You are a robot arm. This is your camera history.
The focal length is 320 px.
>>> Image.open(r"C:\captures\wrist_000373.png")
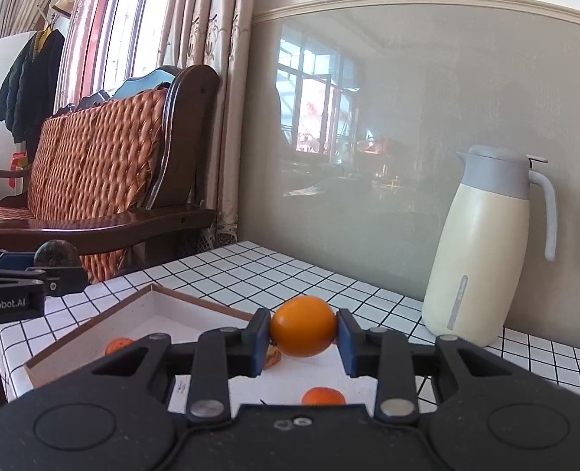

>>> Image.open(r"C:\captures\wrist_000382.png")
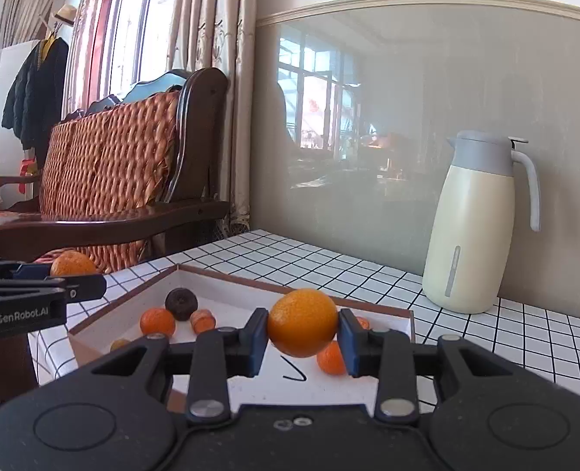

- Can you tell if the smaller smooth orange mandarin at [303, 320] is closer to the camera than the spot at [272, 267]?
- Yes
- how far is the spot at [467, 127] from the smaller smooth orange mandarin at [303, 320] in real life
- It's about 53.9cm.
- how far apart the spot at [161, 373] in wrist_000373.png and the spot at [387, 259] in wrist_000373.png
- They're about 55.6cm apart.
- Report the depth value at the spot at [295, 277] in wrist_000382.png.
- That's 55.0cm.
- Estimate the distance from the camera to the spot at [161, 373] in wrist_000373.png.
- 7.4cm.
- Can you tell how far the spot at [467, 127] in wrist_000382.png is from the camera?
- About 49.7cm from the camera.
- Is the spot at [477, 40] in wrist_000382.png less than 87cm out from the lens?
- Yes
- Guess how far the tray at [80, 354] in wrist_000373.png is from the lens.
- About 27.2cm from the camera.
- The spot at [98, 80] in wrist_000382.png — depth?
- Its depth is about 164.6cm.
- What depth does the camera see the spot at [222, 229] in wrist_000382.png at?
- Somewhere near 84.5cm.
